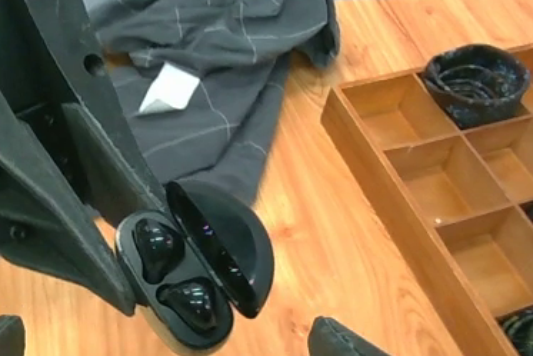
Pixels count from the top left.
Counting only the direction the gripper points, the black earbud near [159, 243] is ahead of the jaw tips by 3.3 cm.
